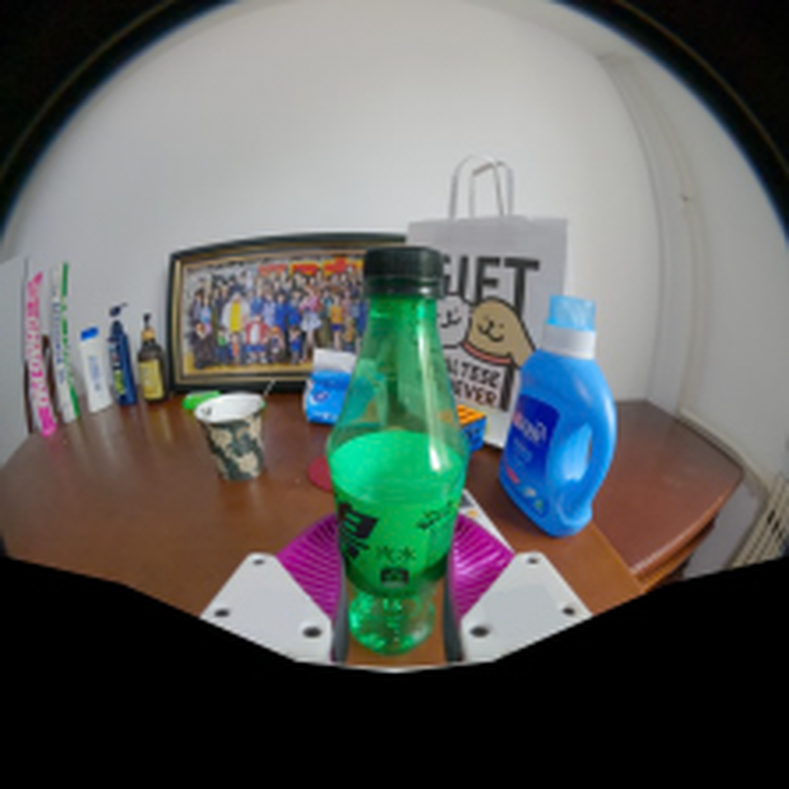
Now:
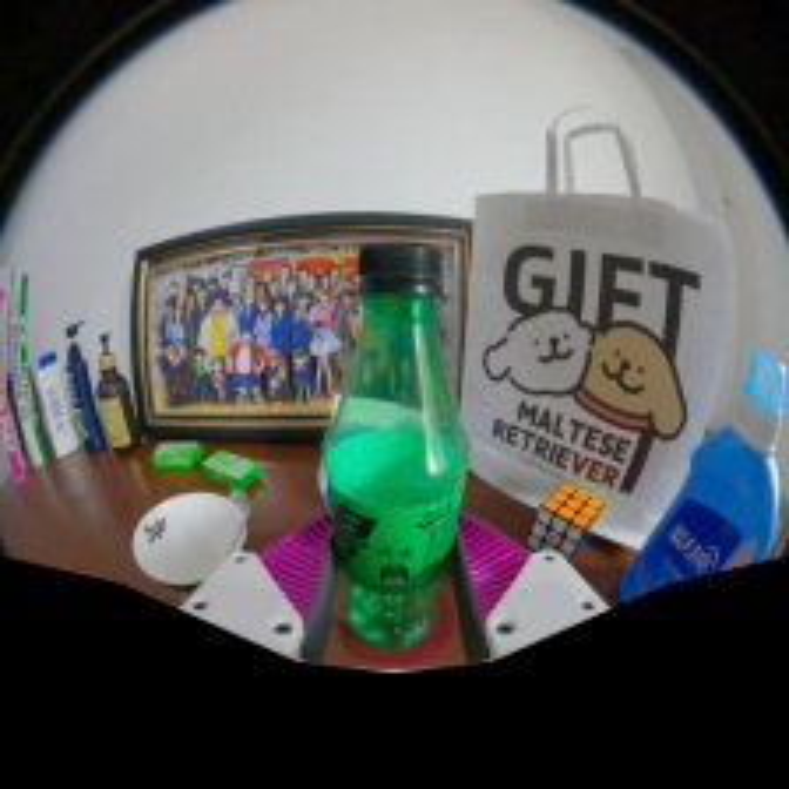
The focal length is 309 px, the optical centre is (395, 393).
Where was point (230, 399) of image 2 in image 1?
[243, 362]
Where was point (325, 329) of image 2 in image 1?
[311, 313]
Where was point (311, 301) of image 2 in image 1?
[303, 294]
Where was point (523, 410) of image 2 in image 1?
hidden
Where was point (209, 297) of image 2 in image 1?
[230, 290]
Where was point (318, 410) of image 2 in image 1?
[305, 369]
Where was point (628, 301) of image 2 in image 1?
[492, 284]
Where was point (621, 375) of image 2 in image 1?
[489, 330]
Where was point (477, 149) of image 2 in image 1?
[427, 177]
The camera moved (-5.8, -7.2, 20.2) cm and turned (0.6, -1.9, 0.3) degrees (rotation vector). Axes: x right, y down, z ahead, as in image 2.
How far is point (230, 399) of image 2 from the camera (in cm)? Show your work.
In image 1: (243, 362)
Lens distortion: too large to triangulate
Depth ≈ 45.0 cm
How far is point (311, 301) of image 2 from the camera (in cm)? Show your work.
In image 1: (303, 294)
Lens distortion: small
With the camera's turn undone = (303, 294) rotated by (-0.6, 1.9, -0.3) degrees = (314, 299)
Disparity in x = 314 - 311 = 3 px, too small to triangulate
Depth ≈ 44.1 cm
